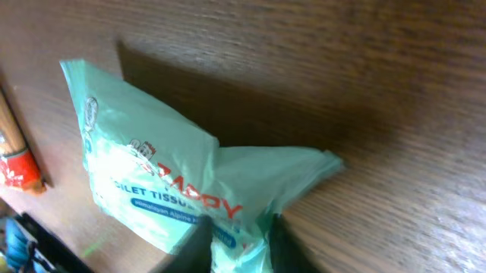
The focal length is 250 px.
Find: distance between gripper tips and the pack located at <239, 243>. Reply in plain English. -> Approximately 1.0 centimeters.
